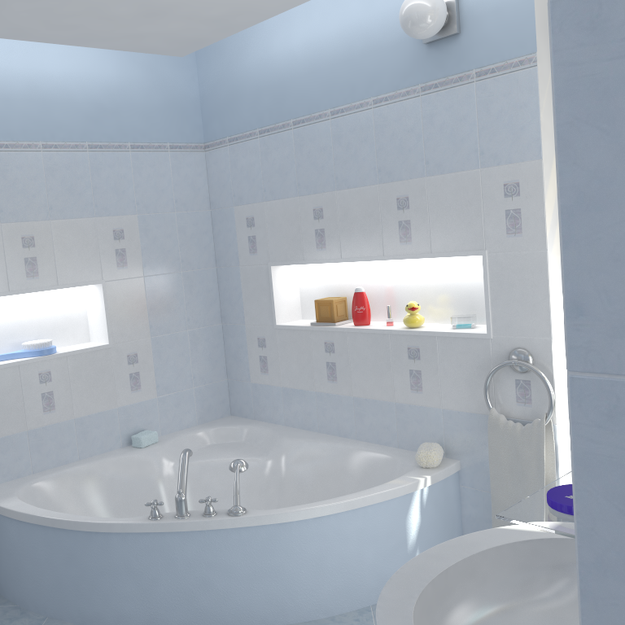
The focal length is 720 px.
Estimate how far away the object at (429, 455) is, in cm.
309.8
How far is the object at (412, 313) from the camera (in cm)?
328.5
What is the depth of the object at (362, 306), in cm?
351.3
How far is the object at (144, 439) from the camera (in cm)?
384.6
